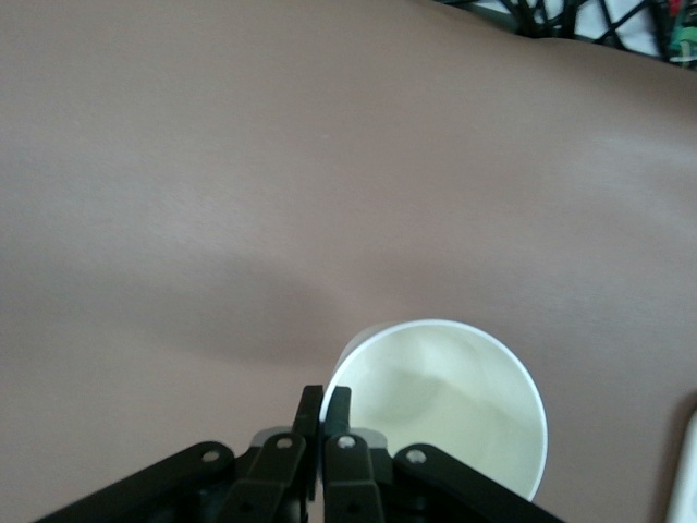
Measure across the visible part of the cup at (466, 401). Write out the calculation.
Physical size ≈ 7.7 cm
Edge pixels: (339, 360), (546, 428)
Apparent size = √((546 − 339)² + (428 − 360)²) = 218 px
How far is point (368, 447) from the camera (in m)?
0.119
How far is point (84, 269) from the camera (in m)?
0.300
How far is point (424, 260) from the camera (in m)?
0.309
